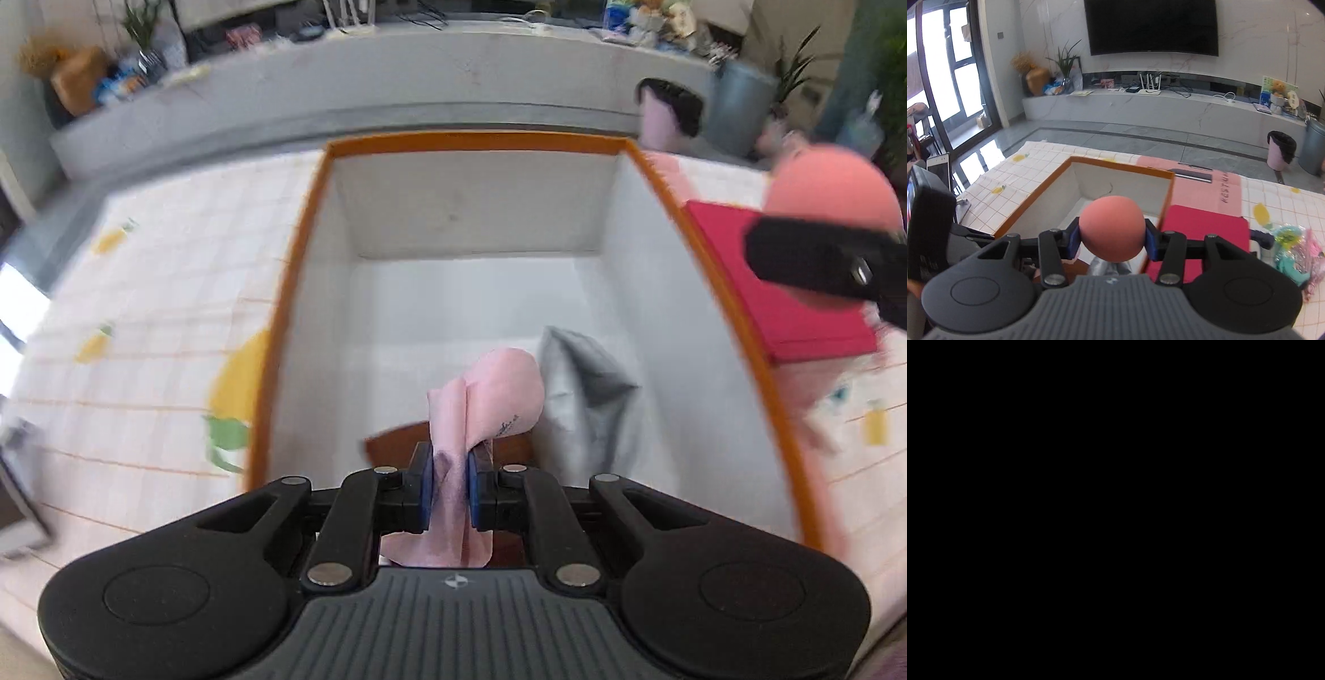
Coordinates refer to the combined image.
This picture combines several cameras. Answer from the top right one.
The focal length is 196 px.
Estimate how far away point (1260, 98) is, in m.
1.250
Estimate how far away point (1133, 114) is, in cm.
168.1
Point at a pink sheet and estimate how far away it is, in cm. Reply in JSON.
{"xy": [1207, 188], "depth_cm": 42.3}
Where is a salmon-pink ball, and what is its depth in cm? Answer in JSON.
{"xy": [1112, 227], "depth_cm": 10.7}
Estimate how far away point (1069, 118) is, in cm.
201.0
